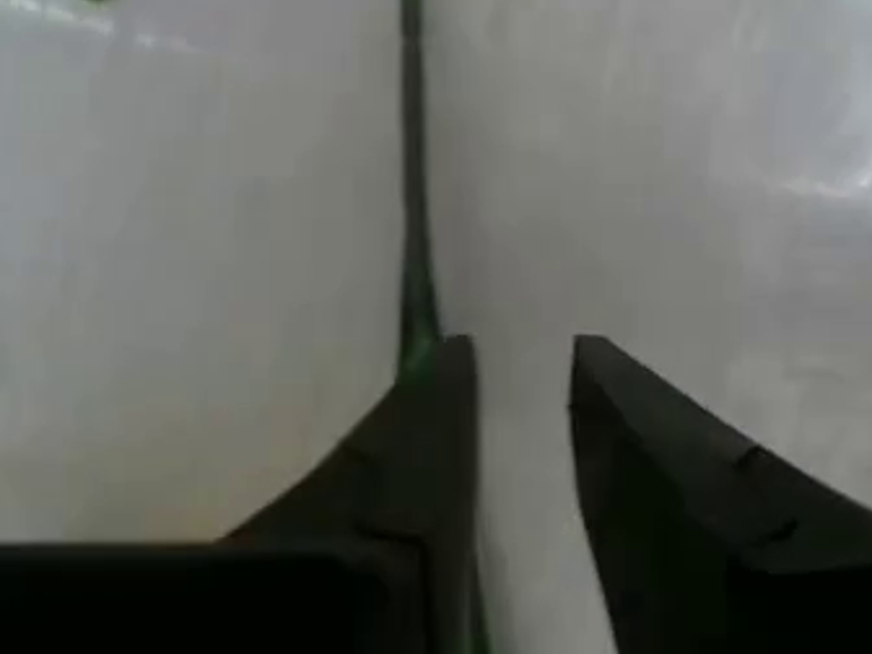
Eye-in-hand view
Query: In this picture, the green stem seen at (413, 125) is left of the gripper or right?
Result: Left
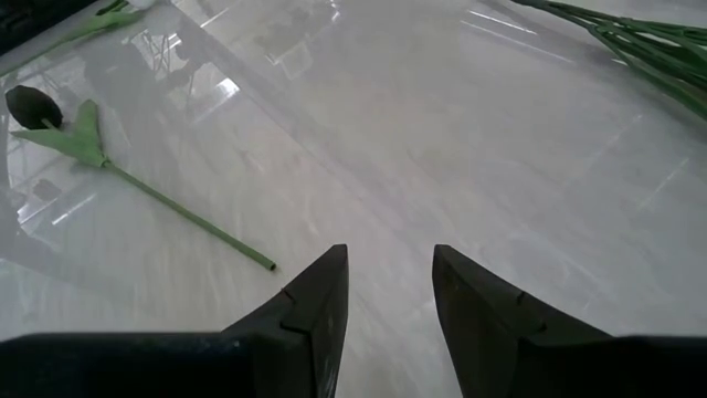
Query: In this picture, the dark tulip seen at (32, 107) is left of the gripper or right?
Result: Left
